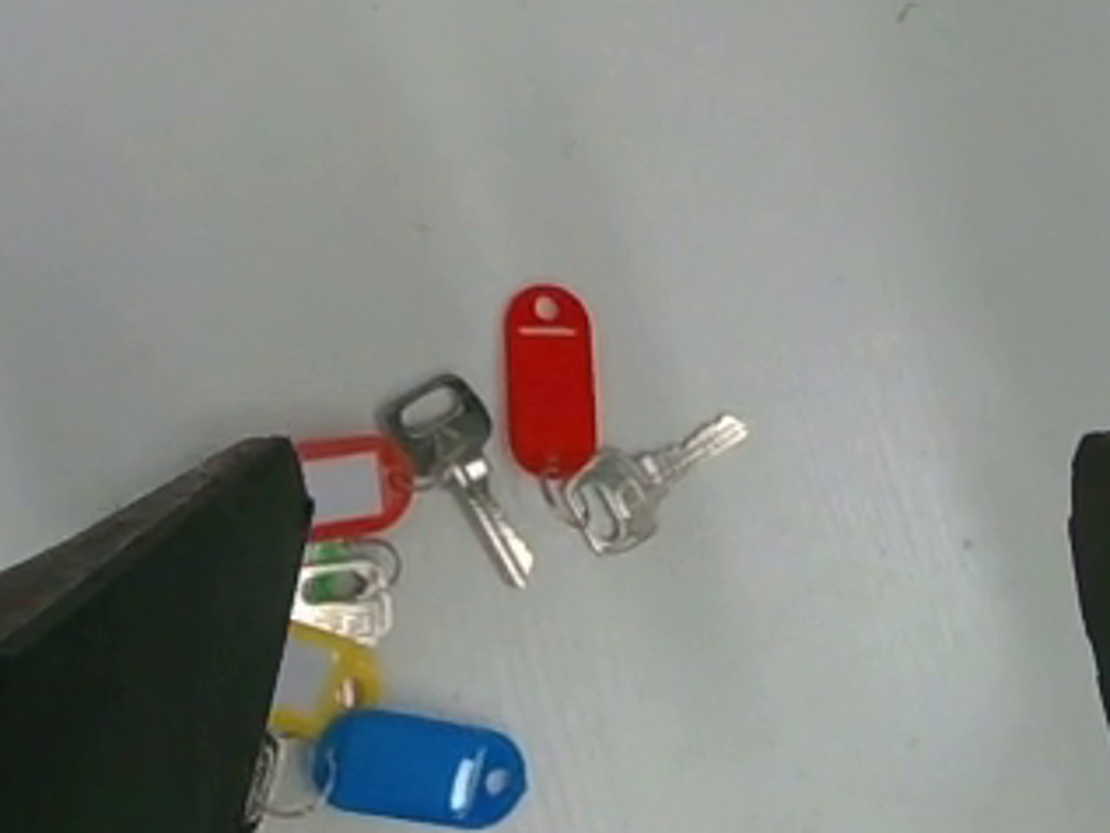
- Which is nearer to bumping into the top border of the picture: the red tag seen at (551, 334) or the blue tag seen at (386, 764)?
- the red tag
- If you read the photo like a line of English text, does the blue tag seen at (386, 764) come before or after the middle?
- before
